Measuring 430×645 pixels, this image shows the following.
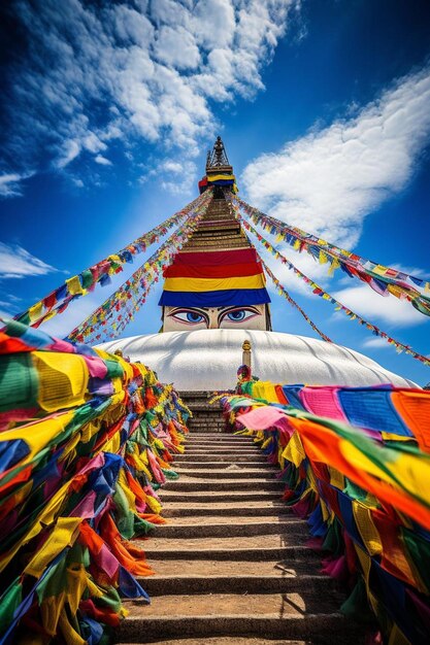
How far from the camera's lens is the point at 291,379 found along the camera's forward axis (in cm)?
955

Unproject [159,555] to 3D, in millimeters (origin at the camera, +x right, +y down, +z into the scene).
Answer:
(-437, 1833, 2412)

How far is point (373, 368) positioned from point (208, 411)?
7005mm

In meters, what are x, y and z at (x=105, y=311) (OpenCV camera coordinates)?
(-2.45, -0.24, 6.88)

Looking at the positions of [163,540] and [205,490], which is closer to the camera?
[163,540]

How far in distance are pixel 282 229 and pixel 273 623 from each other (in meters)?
6.60

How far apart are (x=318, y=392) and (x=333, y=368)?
28.6 ft

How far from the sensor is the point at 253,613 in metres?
1.87

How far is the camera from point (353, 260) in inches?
192

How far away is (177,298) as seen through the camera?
48.7ft

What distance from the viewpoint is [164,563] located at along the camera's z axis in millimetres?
2361

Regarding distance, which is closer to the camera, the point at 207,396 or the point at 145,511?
the point at 145,511

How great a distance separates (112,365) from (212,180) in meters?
22.4

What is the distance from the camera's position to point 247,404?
2.46m

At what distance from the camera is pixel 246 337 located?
11422mm

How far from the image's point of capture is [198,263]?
15680 millimetres

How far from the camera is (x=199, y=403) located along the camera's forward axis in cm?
865

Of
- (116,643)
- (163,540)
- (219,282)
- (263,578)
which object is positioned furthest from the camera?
(219,282)

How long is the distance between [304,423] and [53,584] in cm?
146

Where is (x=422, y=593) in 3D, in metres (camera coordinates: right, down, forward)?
(0.99, 1.30, 1.47)

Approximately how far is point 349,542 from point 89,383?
2.01m

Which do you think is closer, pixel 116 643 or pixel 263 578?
pixel 116 643

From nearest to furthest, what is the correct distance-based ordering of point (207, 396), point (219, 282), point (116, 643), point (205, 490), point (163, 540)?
point (116, 643) → point (163, 540) → point (205, 490) → point (207, 396) → point (219, 282)
